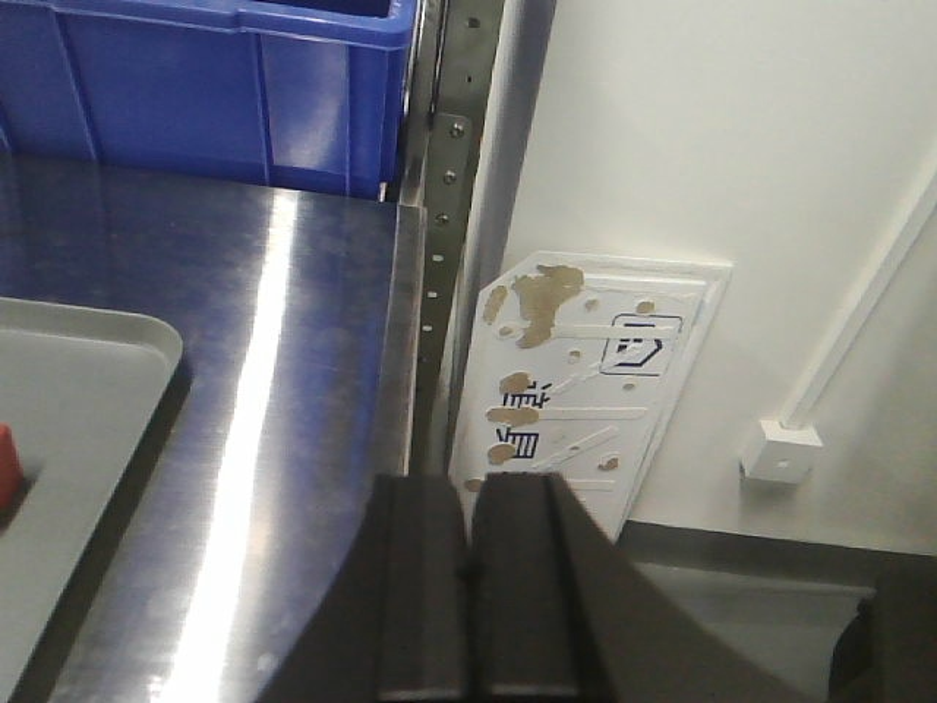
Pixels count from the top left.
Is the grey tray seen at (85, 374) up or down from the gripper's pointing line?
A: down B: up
A
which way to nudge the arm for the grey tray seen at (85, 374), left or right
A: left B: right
A
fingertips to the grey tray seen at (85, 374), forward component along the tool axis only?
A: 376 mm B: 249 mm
B
